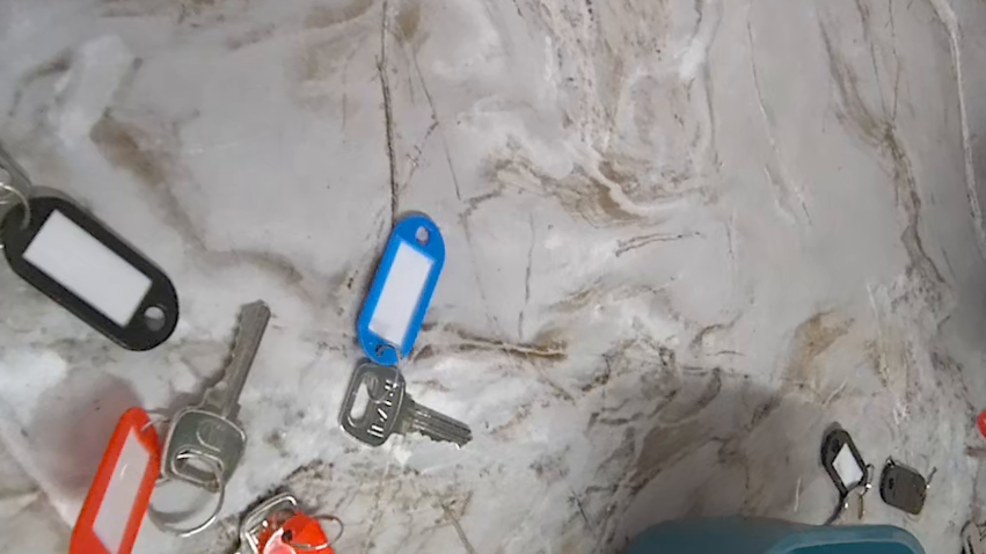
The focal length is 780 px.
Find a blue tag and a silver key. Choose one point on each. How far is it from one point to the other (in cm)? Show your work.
Blue tag: at (408, 271), depth ≈ 25.7 cm
Silver key: at (385, 412), depth ≈ 25.6 cm
Difference across the image ≈ 4.4 cm
Depth difference = 25.7 - 25.6 = 0.1 cm
Total distance = √(difference across the image² + depth difference²) = √(4.4² + 0.1²) = 4.4 cm
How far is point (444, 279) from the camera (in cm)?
27.0
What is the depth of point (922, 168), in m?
0.46
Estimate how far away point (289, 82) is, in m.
0.23
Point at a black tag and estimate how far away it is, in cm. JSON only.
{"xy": [67, 253], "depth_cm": 19.8}
